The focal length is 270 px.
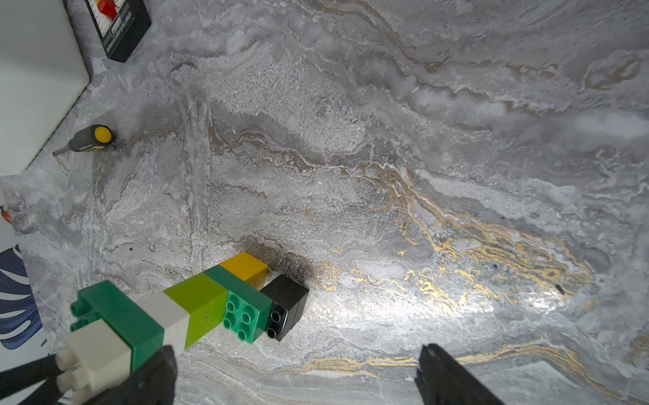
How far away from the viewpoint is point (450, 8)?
0.18 meters

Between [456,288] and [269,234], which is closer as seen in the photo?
[456,288]

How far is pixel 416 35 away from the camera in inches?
7.39

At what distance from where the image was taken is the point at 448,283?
0.657ft

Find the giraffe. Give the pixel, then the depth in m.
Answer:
[179,310], 0.179 m

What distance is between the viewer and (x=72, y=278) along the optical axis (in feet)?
1.42

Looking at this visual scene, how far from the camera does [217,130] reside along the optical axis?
0.868 feet

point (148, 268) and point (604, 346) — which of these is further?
point (148, 268)

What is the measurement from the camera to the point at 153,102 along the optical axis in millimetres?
295

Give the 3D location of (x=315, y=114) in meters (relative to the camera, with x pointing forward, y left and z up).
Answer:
(0.222, 0.009, 0.068)

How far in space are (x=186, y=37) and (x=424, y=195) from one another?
269mm

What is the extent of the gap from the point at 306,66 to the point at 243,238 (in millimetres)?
162

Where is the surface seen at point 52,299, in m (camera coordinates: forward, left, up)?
(0.478, 0.541, -0.180)

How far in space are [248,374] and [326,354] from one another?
0.364 feet

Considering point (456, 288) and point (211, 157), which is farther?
point (211, 157)

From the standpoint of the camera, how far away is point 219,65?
0.25 metres

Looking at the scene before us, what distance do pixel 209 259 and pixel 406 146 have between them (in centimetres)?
23.5

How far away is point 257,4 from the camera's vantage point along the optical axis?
229mm
